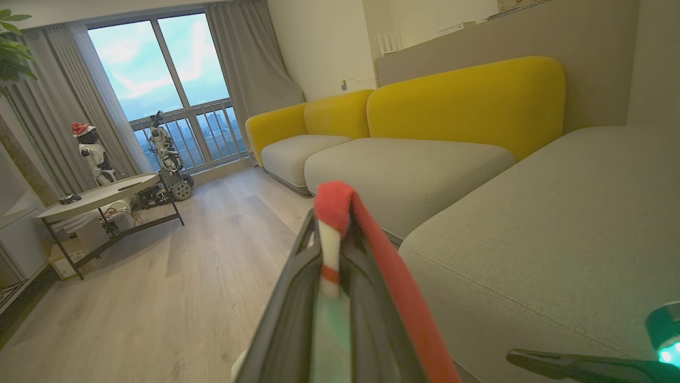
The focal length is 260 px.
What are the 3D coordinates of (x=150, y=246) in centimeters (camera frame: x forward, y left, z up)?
(186.7, 136.7, -46.1)

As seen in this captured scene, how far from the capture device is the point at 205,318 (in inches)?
41.29

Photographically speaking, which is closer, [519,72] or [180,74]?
[519,72]

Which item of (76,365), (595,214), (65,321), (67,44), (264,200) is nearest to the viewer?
(595,214)

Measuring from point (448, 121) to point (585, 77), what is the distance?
0.563 meters

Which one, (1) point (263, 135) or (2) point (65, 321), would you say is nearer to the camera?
(2) point (65, 321)

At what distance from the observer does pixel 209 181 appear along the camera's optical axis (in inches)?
134.74

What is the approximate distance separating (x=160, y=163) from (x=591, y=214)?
343.9 centimetres

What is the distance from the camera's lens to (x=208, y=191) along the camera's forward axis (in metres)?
2.957

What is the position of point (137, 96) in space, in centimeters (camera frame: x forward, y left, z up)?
(312.6, 246.6, 106.7)

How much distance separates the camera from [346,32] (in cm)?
236.0

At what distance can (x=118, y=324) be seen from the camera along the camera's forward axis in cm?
112.1

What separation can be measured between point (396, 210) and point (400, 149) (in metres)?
0.453

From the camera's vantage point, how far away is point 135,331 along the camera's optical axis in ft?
3.484

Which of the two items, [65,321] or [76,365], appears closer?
[76,365]

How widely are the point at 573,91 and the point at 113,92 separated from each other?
4.057m

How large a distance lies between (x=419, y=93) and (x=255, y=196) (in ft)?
5.371

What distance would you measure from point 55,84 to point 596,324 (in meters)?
3.996

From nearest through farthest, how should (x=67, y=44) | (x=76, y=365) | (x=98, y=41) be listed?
(x=76, y=365), (x=67, y=44), (x=98, y=41)

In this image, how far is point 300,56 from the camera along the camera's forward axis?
324.5 centimetres

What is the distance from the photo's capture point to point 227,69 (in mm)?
3335

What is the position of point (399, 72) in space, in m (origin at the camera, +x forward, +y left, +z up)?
(1.931, -0.466, 0.831)

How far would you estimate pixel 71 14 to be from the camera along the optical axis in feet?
8.430
